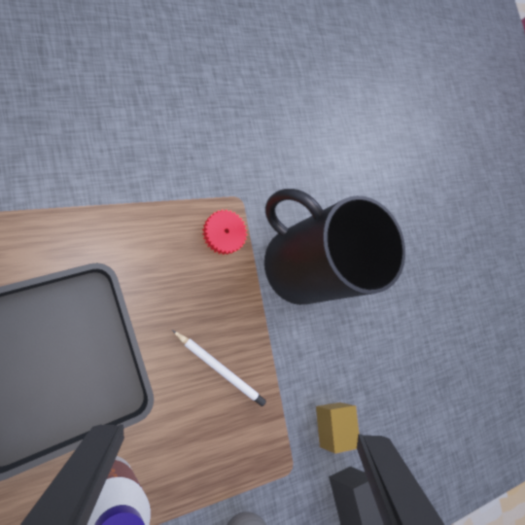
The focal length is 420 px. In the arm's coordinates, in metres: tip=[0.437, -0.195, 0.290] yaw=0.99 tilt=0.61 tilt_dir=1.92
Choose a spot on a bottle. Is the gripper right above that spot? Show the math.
Bottle: pixel (122, 499)
Going straight down, the gripper lands at: (122, 373)
Gap right in the picture ≈ -0.003 m
Gap up in the picture ≈ -0.069 m
Picture right, in the arm's axes = (cos(yaw), sin(yaw)) = (cos(0.99), sin(0.99)) = (0.549, 0.836)
Picture up, in the arm's axes = (-sin(yaw), cos(yaw)) = (-0.836, 0.549)
Move = gap right * picture right + gap up * picture up = -0.003 * (0.549, 0.836) + (-0.069) * (-0.836, 0.549) = (0.056, -0.040) m
Goal = tip + move = (0.437, -0.195) + (0.056, -0.040) = (0.493, -0.235) m
Length of the move = sqrt(0.056^2 + (-0.040)^2) = 0.069 m
Lined up (within 0.02 m)? 0.069 >= 0.02, so no
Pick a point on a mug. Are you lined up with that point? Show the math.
Mug: pixel (351, 246)
Going straight down, the gripper lands at: (122, 373)
Gap right in the picture ≈ 0.201 m
Gap up in the picture ≈ 0.124 m
Picture right, in the arm's axes = (cos(yaw), sin(yaw)) = (cos(0.99), sin(0.99)) = (0.549, 0.836)
Picture up, in the arm's axes = (-sin(yaw), cos(yaw)) = (-0.836, 0.549)
Move = gap right * picture right + gap up * picture up = 0.201 * (0.549, 0.836) + 0.124 * (-0.836, 0.549) = (0.007, 0.236) m
Goal = tip + move = (0.437, -0.195) + (0.007, 0.236) = (0.444, 0.041) m
Length of the move = sqrt(0.007^2 + 0.236^2) = 0.236 m
Lined up (within 0.02 m)? 0.236 >= 0.02, so no
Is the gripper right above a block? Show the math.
Block: pixel (337, 427)
Going straight down, the gripper lands at: (122, 373)
Gap right in the picture ≈ 0.195 m
Gap up in the picture ≈ -0.044 m
Picture right, in the arm's axes = (cos(yaw), sin(yaw)) = (cos(0.99), sin(0.99)) = (0.549, 0.836)
Picture up, in the arm's axes = (-sin(yaw), cos(yaw)) = (-0.836, 0.549)
Move = gap right * picture right + gap up * picture up = 0.195 * (0.549, 0.836) + (-0.044) * (-0.836, 0.549) = (0.144, 0.139) m
Goal = tip + move = (0.437, -0.195) + (0.144, 0.139) = (0.581, -0.056) m
Length of the move = sqrt(0.144^2 + 0.139^2) = 0.200 m
Lined up (within 0.02 m)? 0.200 >= 0.02, so no
